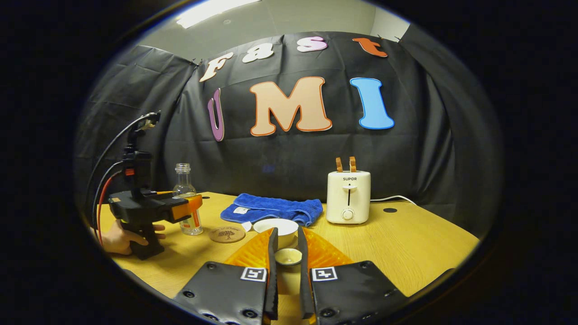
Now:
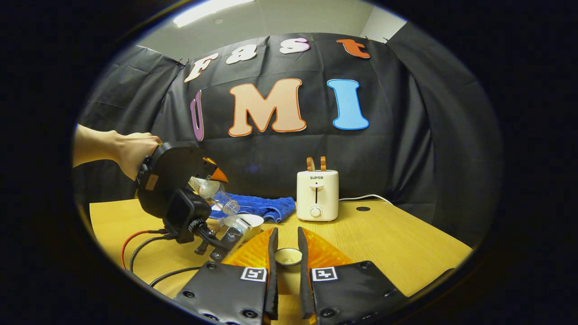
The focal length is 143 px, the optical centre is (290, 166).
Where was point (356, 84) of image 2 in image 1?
[378, 82]
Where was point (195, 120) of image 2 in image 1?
[213, 120]
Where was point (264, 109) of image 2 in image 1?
[287, 108]
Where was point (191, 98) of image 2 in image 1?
[208, 97]
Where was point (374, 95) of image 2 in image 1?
[397, 93]
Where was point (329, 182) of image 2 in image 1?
[362, 183]
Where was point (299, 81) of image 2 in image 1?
[321, 79]
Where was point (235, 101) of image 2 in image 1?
[256, 99]
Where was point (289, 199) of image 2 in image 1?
[316, 201]
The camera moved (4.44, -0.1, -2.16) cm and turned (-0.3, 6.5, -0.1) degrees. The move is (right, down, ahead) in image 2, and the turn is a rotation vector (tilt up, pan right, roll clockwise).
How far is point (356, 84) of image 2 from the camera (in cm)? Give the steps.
Same point in image 1: (378, 82)
Lens distortion: too large to triangulate
Estimated depth ≈ 55.6 cm
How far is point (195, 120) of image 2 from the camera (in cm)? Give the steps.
Same point in image 1: (213, 120)
Lens distortion: too large to triangulate
Estimated depth ≈ 72.4 cm
